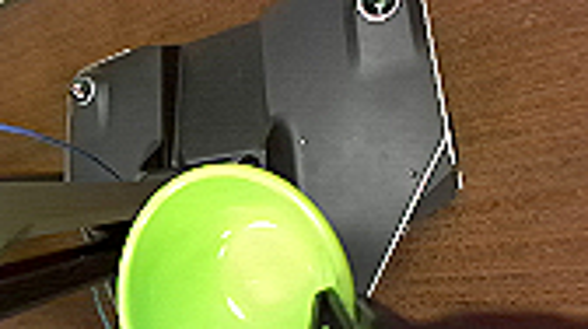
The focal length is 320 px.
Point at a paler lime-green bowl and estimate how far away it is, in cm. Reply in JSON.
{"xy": [232, 253], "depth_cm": 17.7}
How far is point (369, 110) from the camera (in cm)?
40.5
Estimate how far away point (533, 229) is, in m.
0.566
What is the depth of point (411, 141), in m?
0.383
